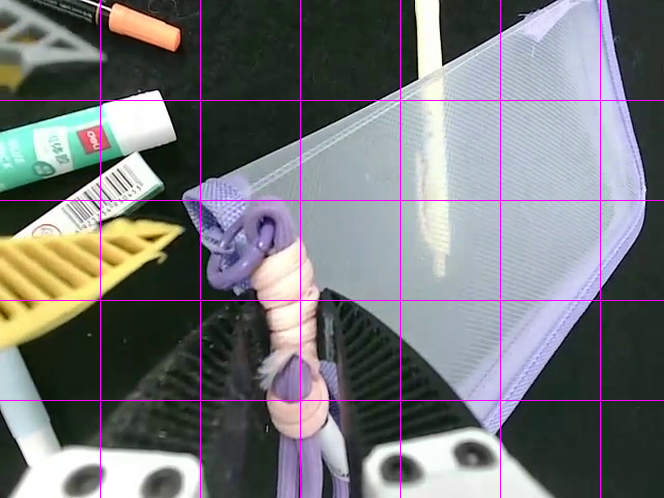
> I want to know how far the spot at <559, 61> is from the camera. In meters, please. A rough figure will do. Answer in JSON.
{"value_m": 0.25}
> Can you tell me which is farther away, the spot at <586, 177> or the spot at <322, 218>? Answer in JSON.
{"value": "spot at <586, 177>"}
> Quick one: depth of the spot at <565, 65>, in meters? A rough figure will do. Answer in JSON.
{"value_m": 0.25}
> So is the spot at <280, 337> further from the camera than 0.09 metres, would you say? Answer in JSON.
{"value": true}
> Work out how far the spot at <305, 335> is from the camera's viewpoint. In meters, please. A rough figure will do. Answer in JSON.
{"value_m": 0.11}
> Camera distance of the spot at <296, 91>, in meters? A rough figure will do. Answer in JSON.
{"value_m": 0.21}
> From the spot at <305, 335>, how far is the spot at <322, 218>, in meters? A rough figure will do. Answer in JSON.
{"value_m": 0.10}
